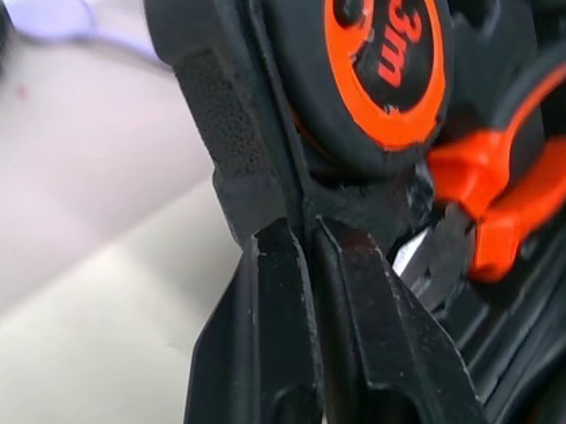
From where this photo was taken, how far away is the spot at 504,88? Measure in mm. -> Approximately 158 millimetres.
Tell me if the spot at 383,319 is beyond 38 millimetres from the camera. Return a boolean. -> True
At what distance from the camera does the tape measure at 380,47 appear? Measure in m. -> Approximately 0.109 metres.
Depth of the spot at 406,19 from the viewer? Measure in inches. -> Approximately 4.5 inches.
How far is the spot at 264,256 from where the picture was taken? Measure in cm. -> Approximately 7.7 centimetres.
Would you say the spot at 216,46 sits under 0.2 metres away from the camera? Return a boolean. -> True
